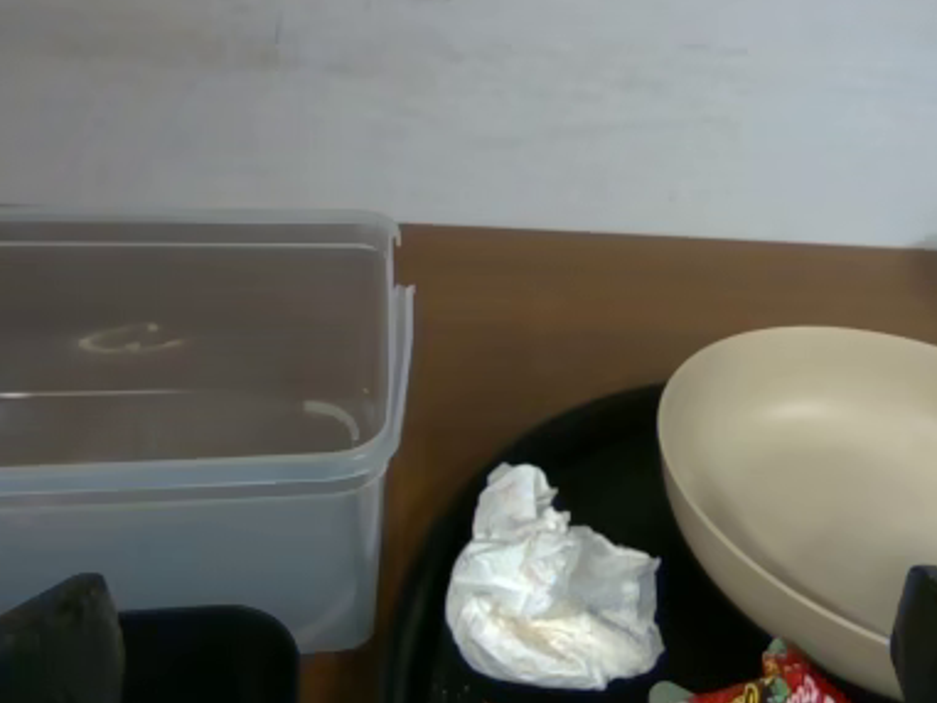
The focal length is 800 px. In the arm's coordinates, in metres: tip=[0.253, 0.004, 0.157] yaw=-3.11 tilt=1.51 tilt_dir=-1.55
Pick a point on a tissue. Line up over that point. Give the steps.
Tissue: pixel (552, 598)
Going straight down, the gripper lands: below the image
Gap right in the image ≈ 0.022 m
Gap up in the image ≈ 0.136 m
Image right, in the arm's axes = (cos(yaw), sin(yaw)) = (cos(-3.11), sin(-3.11)) = (-1.000, -0.032)
Image up, in the arm's axes = (-sin(yaw), cos(yaw)) = (0.032, -1.000)
Move = gap right × image right + gap up × image up = 0.022 × (-1.000, -0.032) + 0.136 × (0.032, -1.000) = (-0.018, -0.137) m
New position = tip + move = (0.253, 0.004) + (-0.018, -0.137) = (0.235, -0.133) m
Distance to move = √((-0.018)² + (-0.137)²) = 0.138 m
Lined up before moving (within 0.02 m)? 0.138 ≥ 0.02, so no
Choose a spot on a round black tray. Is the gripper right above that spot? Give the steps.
Round black tray: pixel (591, 448)
Going straight down, the gripper lands: below the image
Gap right in the image ≈ 0.046 m
Gap up in the image ≈ 0.242 m
Image right, in the arm's axes = (cos(yaw), sin(yaw)) = (cos(-3.11), sin(-3.11)) = (-1.000, -0.032)
Image up, in the arm's axes = (-sin(yaw), cos(yaw)) = (0.032, -1.000)
Move = gap right × image right + gap up × image up = 0.046 × (-1.000, -0.032) + 0.242 × (0.032, -1.000) = (-0.038, -0.243) m
New position = tip + move = (0.253, 0.004) + (-0.038, -0.243) = (0.215, -0.239) m
Distance to move = √((-0.038)² + (-0.243)²) = 0.246 m
Lined up (within 0.02 m)? 0.246 ≥ 0.02, so no
